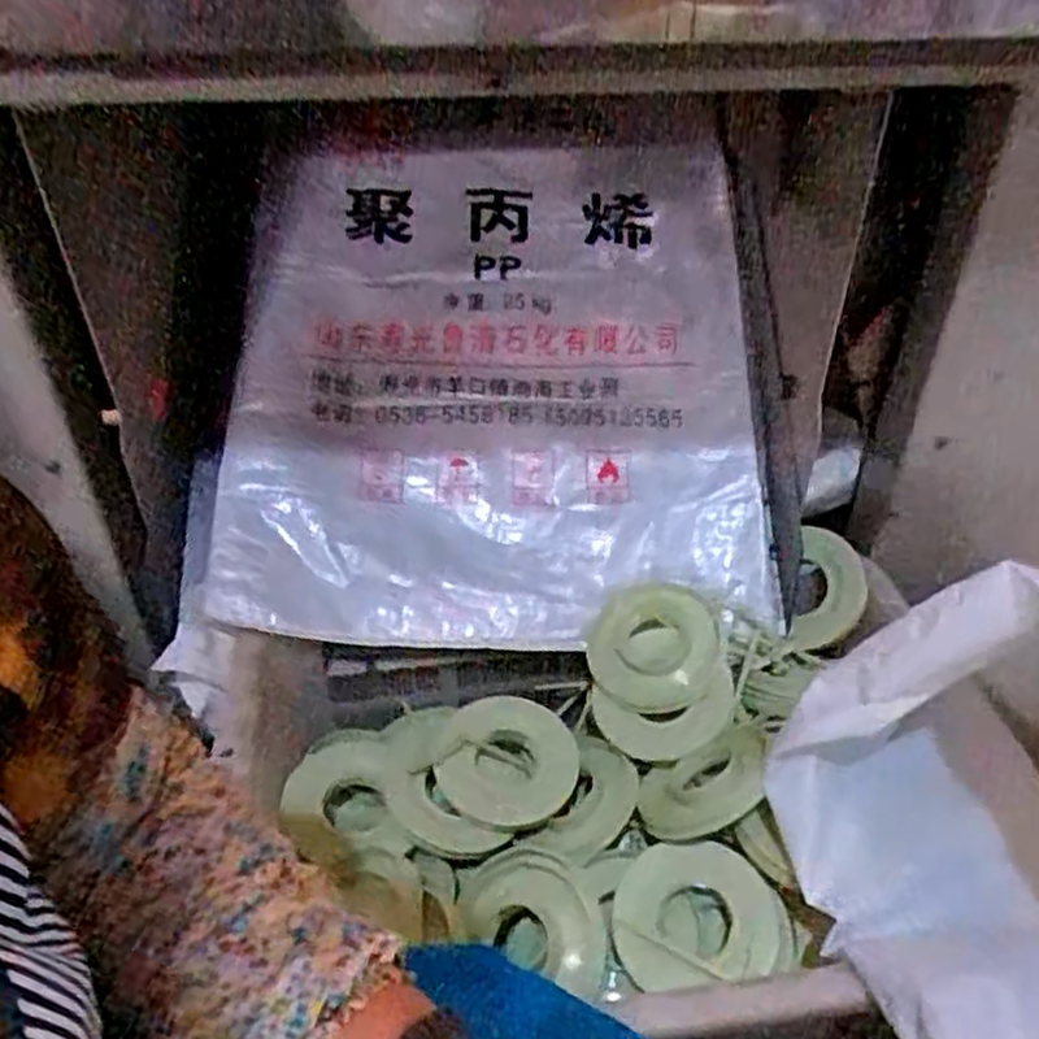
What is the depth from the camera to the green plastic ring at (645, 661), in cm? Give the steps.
Opposite edges: (585, 648), (722, 648)
Real size parallel to the image plane: about 13.1 cm
Size in pixels = 722 - 585 = 137 px
Focal length: about 910 px
Distance from the camera = focal length * real size / size in pixels = 910 * 13.1 / 137 = 87.0 cm
